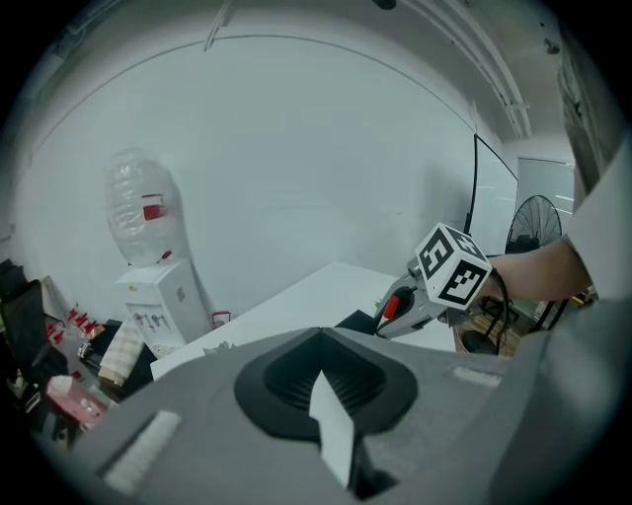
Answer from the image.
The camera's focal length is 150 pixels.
- In terms of depth, which comes first from the camera: the marker near 392,307 or the surface at 218,213?
A. the surface at 218,213 B. the marker near 392,307
- B
- Estimate the camera's range to the surface at 225,295.
A. 20.9 centimeters B. 76.0 centimeters C. 39.8 centimeters
- B
- How far away does the surface at 296,248 sit from the point where this was shot?
A. 485.8 centimeters B. 144.2 centimeters C. 264.7 centimeters D. 78.6 centimeters
- D
- What depth would a depth sensor at the camera report for the surface at 339,214?
A. 42.4 centimeters B. 78.5 centimeters C. 145.1 centimeters D. 22.9 centimeters
- B
- Are the camera and the surface at 415,341 separated by more than 26 centimeters?
A. Yes B. No
- A
- Measure how far the marker near 392,307 and the surface at 402,235 are from each other.
A. 88.3 centimeters B. 367.5 centimeters C. 180.2 centimeters
- A
